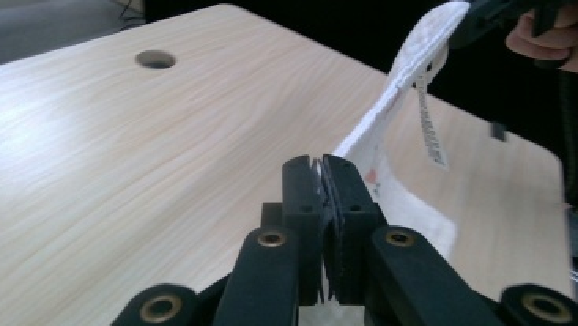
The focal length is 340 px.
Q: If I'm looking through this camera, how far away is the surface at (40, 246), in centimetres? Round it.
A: 23 cm
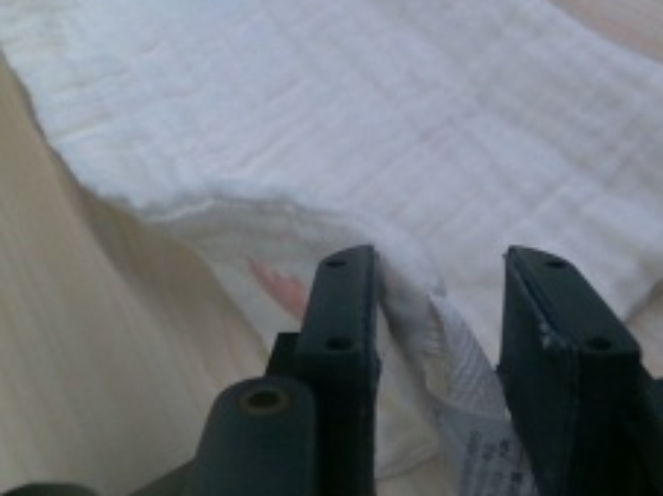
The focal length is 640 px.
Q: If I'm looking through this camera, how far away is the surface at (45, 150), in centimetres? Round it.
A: 21 cm
